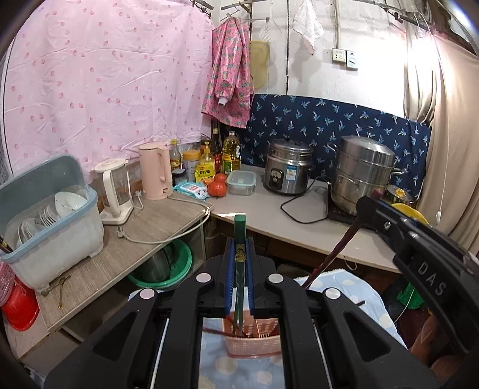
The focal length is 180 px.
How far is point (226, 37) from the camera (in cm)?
84.2
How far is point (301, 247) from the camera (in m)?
0.728
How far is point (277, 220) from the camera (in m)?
0.747
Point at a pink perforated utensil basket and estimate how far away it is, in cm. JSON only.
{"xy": [268, 346], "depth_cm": 26.0}
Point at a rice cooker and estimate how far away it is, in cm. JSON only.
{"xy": [286, 173], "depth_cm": 87.2}
